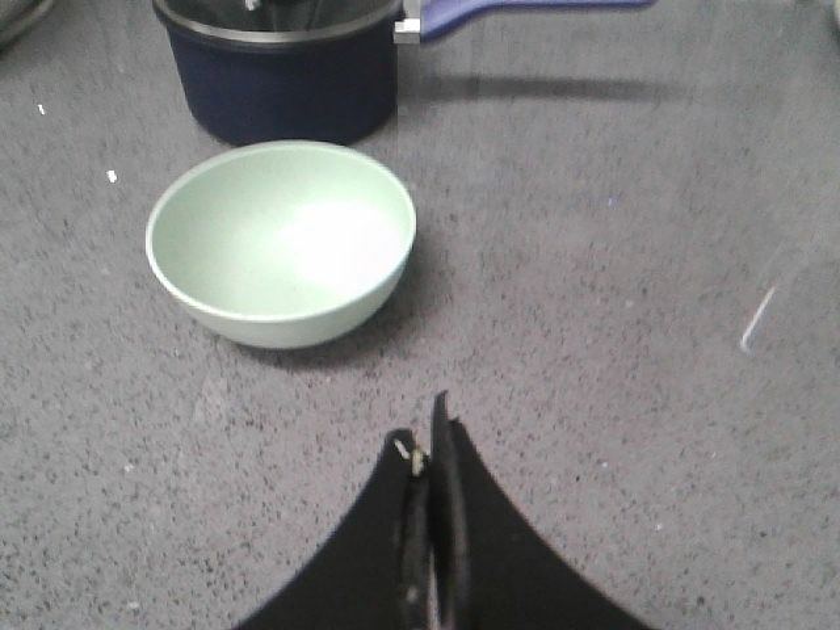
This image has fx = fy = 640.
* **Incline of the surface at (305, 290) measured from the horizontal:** 4 degrees
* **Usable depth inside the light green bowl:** 6 cm
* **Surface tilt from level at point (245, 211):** 67 degrees
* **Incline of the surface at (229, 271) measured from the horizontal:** 38 degrees
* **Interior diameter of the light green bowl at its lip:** 13 cm
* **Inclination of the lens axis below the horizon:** 50 degrees
